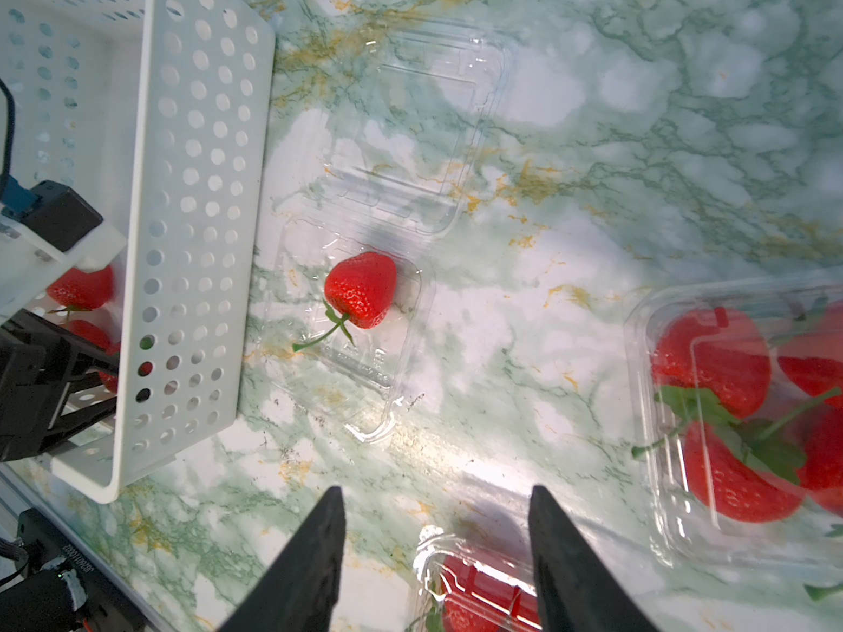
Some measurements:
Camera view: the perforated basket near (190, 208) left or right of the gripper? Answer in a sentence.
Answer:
Pretty sure it's left.
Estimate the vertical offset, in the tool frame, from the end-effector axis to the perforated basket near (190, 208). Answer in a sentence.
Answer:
The perforated basket near (190, 208) is 1.5 inches up.
